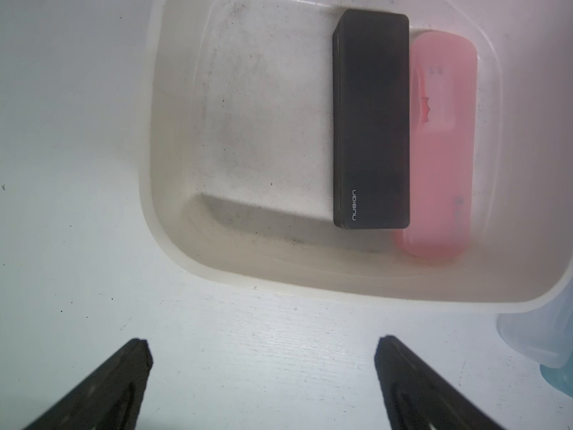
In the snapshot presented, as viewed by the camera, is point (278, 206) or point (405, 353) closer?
point (405, 353)

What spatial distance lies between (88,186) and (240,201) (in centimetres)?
14.3

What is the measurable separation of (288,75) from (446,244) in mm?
240

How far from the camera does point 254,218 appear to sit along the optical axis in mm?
243

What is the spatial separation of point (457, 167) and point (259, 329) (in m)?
0.268

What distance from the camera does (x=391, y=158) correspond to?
0.248 m

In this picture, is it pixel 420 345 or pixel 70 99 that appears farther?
pixel 420 345

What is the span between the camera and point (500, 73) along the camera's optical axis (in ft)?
0.928

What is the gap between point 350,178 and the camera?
23.9cm

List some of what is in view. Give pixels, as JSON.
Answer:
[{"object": "storage box", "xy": [240, 260]}]

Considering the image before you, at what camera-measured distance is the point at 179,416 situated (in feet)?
0.761

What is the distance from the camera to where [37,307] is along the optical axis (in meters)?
0.204

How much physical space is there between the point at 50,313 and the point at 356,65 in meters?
0.366

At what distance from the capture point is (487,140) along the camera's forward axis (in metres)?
0.287

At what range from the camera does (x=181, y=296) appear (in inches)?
9.07

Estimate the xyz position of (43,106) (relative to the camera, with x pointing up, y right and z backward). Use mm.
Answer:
(94, -227, -203)

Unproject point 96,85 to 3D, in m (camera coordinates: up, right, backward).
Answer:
(0.116, -0.181, -0.212)

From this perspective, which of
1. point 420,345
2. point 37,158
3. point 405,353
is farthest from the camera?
point 420,345
